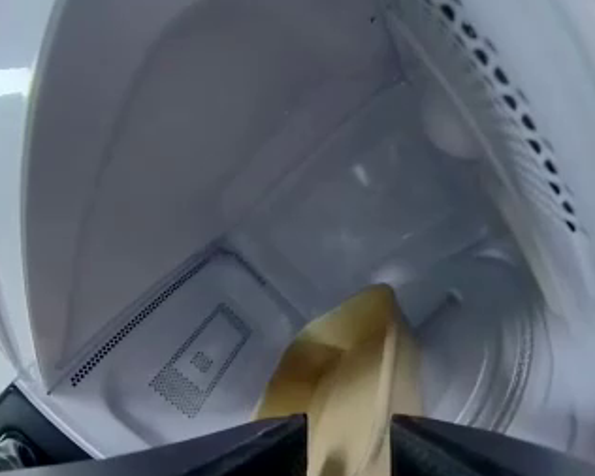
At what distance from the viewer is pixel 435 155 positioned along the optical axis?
0.250 m

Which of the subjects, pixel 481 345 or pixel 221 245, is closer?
pixel 481 345

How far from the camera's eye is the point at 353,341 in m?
0.219

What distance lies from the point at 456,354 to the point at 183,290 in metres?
0.297

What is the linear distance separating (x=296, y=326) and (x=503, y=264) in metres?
0.275

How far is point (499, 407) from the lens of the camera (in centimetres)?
11.1

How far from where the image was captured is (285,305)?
39.9 centimetres

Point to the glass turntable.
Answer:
(492, 358)

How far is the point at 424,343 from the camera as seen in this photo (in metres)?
0.198

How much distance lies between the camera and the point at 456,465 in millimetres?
50

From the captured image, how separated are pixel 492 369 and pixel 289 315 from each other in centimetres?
29.1

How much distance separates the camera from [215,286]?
367 mm

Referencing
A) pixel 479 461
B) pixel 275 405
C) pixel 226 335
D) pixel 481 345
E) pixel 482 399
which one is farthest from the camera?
pixel 226 335

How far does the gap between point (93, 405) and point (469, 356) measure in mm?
293

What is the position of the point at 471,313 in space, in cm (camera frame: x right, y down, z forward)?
(13.3, 5.5, 18.7)

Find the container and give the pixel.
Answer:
(345, 377)

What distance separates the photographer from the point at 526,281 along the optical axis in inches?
6.64

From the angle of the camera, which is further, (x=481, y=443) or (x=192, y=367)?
(x=192, y=367)

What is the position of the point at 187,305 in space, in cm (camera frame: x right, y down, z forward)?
(-13.2, 7.7, 32.7)
